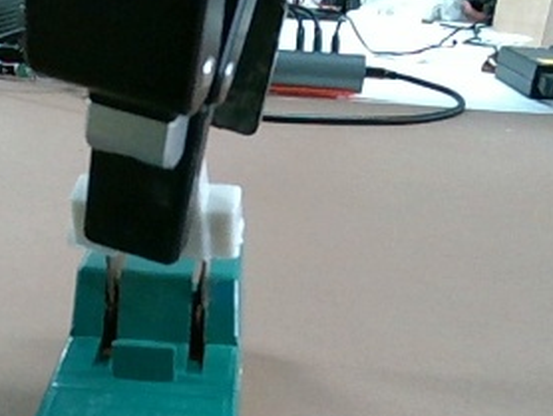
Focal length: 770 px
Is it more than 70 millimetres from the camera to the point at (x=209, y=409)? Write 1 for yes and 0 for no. 1
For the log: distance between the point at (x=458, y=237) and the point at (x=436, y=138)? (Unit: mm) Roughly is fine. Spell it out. One hundred eighty-five millimetres.
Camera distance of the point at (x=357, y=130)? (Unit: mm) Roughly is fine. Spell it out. Five hundred thirty-six millimetres.
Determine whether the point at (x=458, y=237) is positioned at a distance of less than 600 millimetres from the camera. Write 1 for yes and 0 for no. 1
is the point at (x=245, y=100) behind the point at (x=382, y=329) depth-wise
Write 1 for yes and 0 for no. 0
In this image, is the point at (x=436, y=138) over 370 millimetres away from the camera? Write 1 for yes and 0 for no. 1
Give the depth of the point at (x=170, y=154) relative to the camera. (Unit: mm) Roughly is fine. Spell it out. One hundred forty-eight millimetres.
